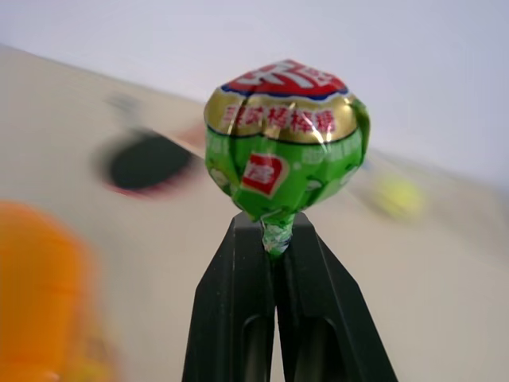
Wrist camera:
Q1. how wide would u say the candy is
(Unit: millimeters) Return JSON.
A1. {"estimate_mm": 35}

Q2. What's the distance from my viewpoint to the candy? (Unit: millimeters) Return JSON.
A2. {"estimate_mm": 59}

